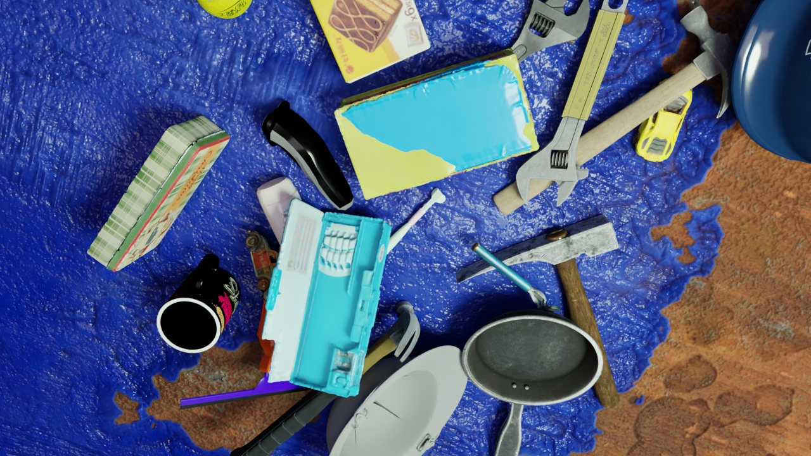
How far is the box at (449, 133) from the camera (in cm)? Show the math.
Opposite edges: (347, 152), (528, 98)
Real span ≈ 22.7 cm
Apparent span = √((528 − 347)² + (152 − 98)²) = 189 px
Focal length ≈ 580 px
Depth = focal length × real span / apparent span = 580 × 22.7 / 189 = 69.7 cm
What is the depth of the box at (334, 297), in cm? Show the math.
Opposite edges: (343, 213), (303, 386)
Real span ≈ 21.9 cm
Apparent span = √((343 − 303)² + (386 − 213)²) = 178 px
Depth = focal length × real span / apparent span = 580 × 21.9 / 178 = 71.4 cm
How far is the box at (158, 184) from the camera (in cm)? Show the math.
Opposite edges: (208, 119), (107, 268)
Real span ≈ 22.5 cm
Apparent span = √((208 − 107)² + (268 − 119)²) = 180 px
Depth = focal length × real span / apparent span = 580 × 22.5 / 180 = 72.5 cm
